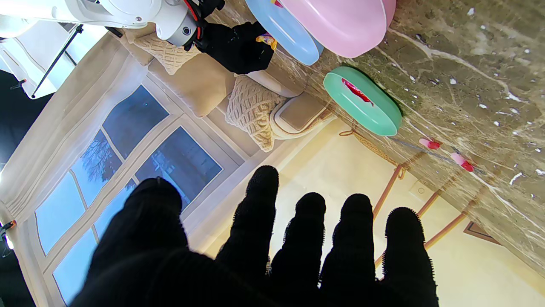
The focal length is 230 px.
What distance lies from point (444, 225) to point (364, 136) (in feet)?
0.837

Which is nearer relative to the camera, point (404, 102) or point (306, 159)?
point (404, 102)

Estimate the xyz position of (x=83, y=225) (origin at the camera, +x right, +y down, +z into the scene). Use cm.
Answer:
(-61.3, 21.7, 73.3)

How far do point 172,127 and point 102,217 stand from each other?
0.354m

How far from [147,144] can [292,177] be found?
50.0cm

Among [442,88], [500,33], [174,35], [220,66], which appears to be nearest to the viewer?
[500,33]

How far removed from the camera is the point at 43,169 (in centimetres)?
85.1

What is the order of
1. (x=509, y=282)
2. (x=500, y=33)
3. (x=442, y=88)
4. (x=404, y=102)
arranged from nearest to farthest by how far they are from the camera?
(x=500, y=33), (x=442, y=88), (x=404, y=102), (x=509, y=282)

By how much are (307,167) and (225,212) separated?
0.776ft

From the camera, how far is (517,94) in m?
0.151

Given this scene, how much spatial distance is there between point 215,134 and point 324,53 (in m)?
0.453

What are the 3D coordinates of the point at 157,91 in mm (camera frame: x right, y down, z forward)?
(-418, -232, 818)

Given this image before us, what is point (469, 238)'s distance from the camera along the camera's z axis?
487mm

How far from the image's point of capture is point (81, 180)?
79.0cm

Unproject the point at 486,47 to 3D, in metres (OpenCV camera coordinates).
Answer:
(0.132, -0.068, 0.143)

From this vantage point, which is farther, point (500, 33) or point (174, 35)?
point (174, 35)

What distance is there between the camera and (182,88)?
79.6cm

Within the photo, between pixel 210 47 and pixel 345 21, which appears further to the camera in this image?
pixel 210 47

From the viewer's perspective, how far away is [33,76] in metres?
1.378

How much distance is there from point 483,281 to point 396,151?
1.036 ft

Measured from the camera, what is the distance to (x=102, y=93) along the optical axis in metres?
0.885

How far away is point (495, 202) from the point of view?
0.326m

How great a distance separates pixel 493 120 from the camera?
7.50 inches
